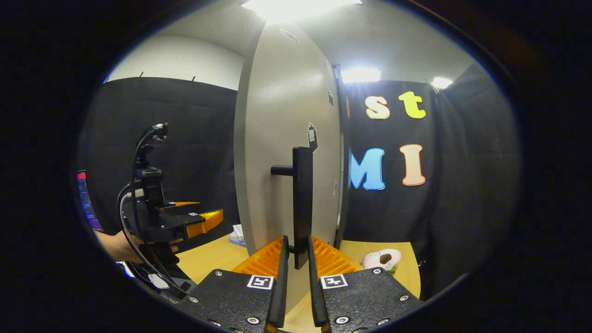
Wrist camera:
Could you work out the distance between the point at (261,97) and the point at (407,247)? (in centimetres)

97.7cm

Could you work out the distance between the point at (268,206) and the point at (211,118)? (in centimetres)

91.9cm

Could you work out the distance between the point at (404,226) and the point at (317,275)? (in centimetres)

97.7cm

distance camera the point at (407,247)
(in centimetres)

55.2cm

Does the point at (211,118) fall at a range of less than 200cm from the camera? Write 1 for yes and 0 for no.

1

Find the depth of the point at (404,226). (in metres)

0.696m

